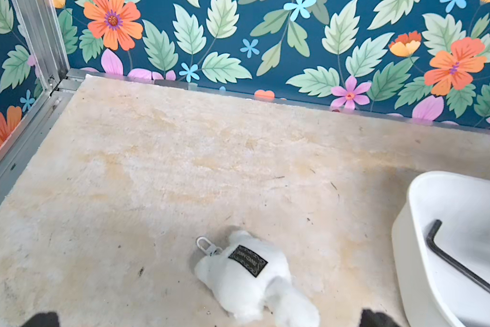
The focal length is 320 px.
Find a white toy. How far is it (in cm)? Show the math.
Location: (248, 285)
Edge pixels: (226, 311), (287, 260)
Apparent size = sqrt((287 - 226)^2 + (311 - 260)^2) = 80 px
Real size ≈ 6.4 cm
Depth = focal length * real size / apparent size = 320 * 6.4 / 80 = 25.6 cm
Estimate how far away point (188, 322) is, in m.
0.27
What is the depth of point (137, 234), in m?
0.32
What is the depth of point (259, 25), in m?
0.44
